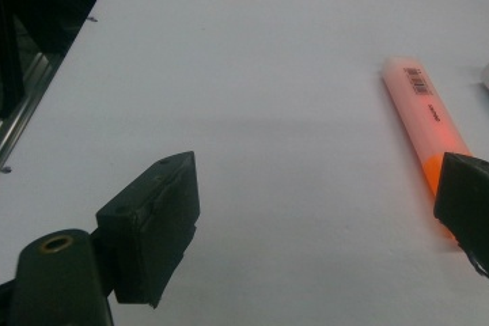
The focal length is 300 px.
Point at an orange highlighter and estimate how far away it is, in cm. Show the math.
Location: (429, 125)
Endpoints: (406, 128), (446, 111)
Span in the image = sqrt((446 - 406)^2 + (128 - 111)^2) = 43 px
Real span ≈ 2.3 cm
Distance from the camera = focal length * real span / span in the image = 300 * 2.3 / 43 = 16.0 cm
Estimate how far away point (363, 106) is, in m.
0.179
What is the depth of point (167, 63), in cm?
18.6
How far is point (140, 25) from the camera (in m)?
0.206
